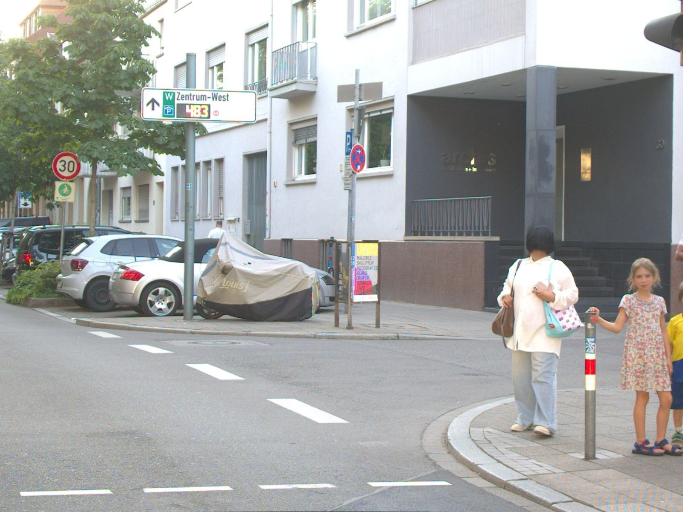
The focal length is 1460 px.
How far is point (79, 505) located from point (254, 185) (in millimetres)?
31913

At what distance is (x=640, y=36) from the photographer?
23.6 m

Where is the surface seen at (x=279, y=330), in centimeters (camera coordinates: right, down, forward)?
(-89, 107, 2106)

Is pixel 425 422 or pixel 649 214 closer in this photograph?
pixel 425 422

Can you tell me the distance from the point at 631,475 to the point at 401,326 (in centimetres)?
1283

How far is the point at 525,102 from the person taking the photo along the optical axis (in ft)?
94.8

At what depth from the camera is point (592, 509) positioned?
828cm

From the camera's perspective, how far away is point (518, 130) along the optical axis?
2887 centimetres

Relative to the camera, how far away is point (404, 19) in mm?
28961

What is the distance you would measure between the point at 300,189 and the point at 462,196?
763cm

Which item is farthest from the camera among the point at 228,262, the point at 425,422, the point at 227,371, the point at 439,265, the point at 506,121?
the point at 506,121

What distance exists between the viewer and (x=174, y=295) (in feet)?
80.6

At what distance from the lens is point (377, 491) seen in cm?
856

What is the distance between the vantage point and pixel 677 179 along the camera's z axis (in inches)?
955

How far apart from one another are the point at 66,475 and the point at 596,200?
62.7 feet

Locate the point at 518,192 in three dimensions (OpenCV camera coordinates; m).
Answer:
(3.48, -1.24, 28.89)

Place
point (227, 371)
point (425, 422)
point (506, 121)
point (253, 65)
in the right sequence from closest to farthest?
point (425, 422) < point (227, 371) < point (506, 121) < point (253, 65)

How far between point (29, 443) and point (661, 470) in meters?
4.22

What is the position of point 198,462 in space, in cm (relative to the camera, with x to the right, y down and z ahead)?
(-93, 133, 946)

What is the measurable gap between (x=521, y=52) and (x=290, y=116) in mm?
12846

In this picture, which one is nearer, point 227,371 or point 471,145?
point 227,371

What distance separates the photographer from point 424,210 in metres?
28.3

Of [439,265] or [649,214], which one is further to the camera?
[439,265]
